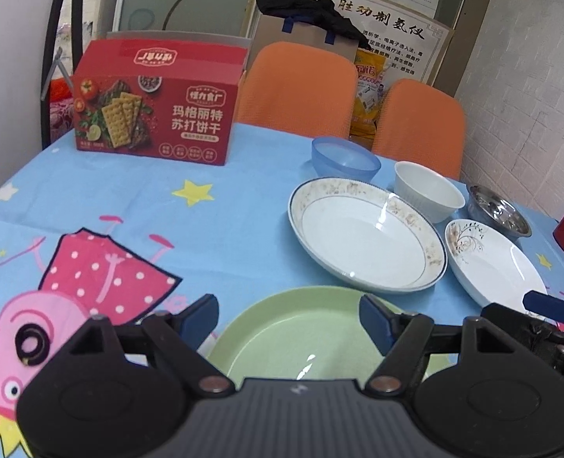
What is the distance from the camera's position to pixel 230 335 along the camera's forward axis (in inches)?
6.86

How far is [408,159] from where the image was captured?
0.942 m

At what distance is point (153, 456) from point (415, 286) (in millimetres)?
243

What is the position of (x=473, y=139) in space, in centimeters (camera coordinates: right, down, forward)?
(84.5, -40.4, 105.1)

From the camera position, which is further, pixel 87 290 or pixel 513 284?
pixel 513 284

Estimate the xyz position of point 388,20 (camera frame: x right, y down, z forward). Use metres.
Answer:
(0.476, -0.979, 1.033)

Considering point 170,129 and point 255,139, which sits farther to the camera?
point 255,139

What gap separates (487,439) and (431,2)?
156.4 cm

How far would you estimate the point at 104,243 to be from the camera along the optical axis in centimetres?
22.4

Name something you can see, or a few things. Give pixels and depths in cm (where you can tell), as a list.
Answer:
- blue cartoon tablecloth [175, 223]: 27.1 cm
- green plate [292, 336]: 19.3 cm
- gold-rimmed white plate [367, 234]: 32.0 cm
- white bowl [429, 191]
- blue bowl [345, 160]
- red cracker box [155, 105]: 31.1 cm

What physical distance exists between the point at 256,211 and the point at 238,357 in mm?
172

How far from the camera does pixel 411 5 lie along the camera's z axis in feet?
3.149

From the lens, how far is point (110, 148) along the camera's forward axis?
339 mm

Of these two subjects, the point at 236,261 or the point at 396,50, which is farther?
the point at 396,50

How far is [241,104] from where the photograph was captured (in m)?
0.863

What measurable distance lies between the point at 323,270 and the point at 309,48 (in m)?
0.821

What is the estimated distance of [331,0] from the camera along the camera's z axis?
991 mm

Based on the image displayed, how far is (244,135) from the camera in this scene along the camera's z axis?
1.526ft
